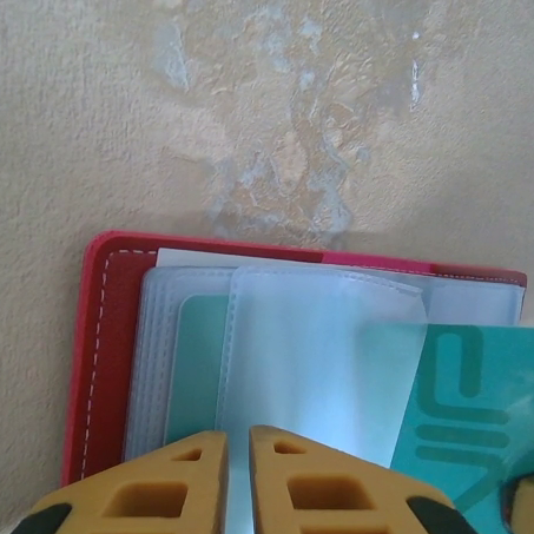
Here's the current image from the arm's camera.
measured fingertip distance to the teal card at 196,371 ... 2 cm
